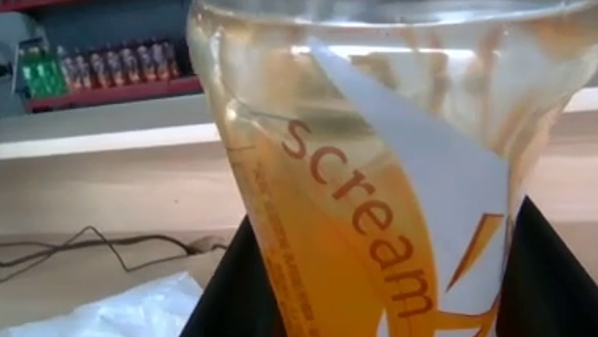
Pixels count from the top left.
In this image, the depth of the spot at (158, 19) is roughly 223 cm.
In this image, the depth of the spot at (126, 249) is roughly 68 cm.
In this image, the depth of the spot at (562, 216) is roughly 51 cm.
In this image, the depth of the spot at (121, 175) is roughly 69 cm.
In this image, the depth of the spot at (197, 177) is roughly 65 cm.
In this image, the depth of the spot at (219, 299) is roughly 9 cm.
